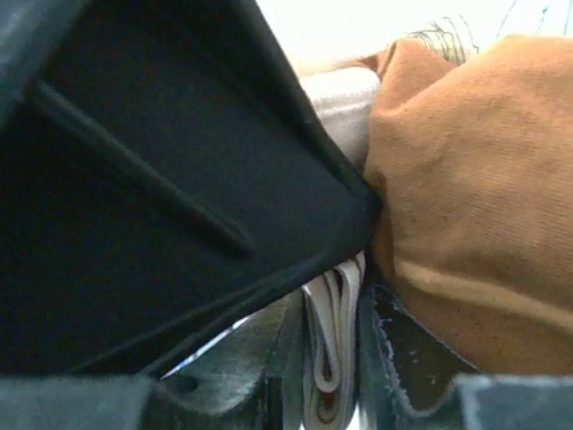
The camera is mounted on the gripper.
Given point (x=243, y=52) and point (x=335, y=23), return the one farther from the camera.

point (x=335, y=23)

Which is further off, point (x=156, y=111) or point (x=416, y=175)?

point (x=416, y=175)

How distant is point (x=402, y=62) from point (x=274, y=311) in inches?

2.3 inches

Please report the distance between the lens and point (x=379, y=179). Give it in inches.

4.4 inches

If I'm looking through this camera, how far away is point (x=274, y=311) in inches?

4.3 inches

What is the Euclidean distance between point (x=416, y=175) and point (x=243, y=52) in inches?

1.8 inches

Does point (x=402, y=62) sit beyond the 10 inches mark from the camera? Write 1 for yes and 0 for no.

0

